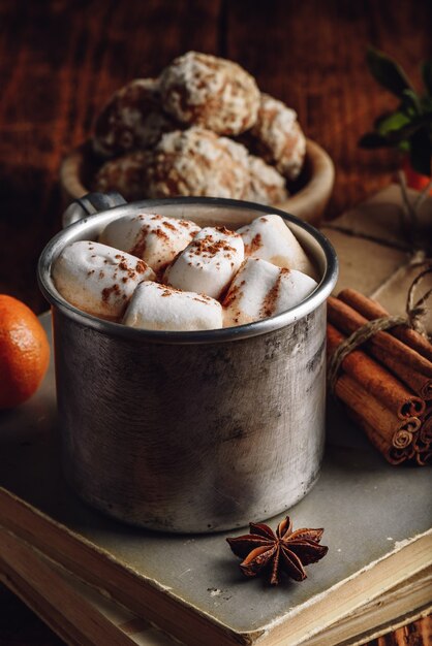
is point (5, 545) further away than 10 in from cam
yes
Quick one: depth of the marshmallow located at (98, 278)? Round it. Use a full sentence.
The z-distance from the camera to the marshmallow located at (98, 278) is 18 in.
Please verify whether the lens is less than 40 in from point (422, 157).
yes
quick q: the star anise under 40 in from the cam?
yes
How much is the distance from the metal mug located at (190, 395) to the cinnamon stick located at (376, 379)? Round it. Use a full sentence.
The Euclidean distance from the metal mug located at (190, 395) to the cinnamon stick located at (376, 379) measures 3 in.
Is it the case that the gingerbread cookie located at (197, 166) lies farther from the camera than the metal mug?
yes
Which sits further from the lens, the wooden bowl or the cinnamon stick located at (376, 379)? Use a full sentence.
Of the cinnamon stick located at (376, 379) and the wooden bowl, the one sitting further away is the wooden bowl.
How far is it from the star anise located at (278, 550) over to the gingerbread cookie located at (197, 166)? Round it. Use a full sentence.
Measured point to point, the star anise located at (278, 550) and the gingerbread cookie located at (197, 166) are 8 in apart.
